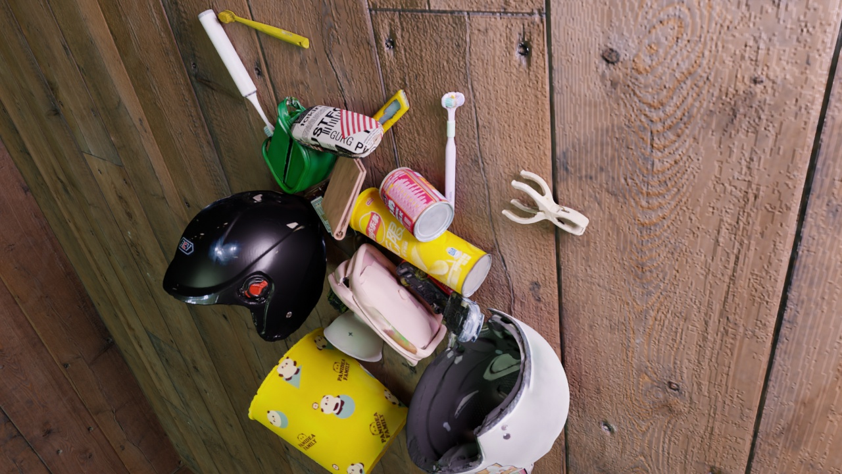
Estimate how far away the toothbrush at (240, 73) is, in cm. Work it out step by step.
Edges: (203, 11), (272, 134)
Physical size across the line of sight ≈ 23.1 cm
Size in the image = √((272 - 203)² + (134 - 11)²) = 141 px
Focal length ≈ 600 px
Depth = focal length · physical size / size in the image = 600 · 23.1 / 141 = 98.3 cm
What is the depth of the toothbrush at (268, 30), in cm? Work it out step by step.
Edges: (217, 14), (309, 42)
Physical size across the line of sight ≈ 14.3 cm
Size in the image = √((309 - 217)² + (42 - 14)²) = 96 px
Depth = focal length · physical size / size in the image = 600 · 14.3 / 96 = 89.4 cm
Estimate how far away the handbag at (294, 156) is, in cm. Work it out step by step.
Edges: (278, 103), (327, 178)
Physical size across the line of sight ≈ 14.1 cm
Size in the image = √((327 - 278)² + (178 - 103)²) = 90 px
Depth = focal length · physical size / size in the image = 600 · 14.1 / 90 = 94.0 cm
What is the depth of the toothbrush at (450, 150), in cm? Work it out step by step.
Edges: (457, 92), (446, 199)
Physical size across the line of sight ≈ 14.1 cm
Size in the image = √((457 - 446)² + (199 - 92)²) = 108 px
Depth = focal length · physical size / size in the image = 600 · 14.1 / 108 = 78.3 cm
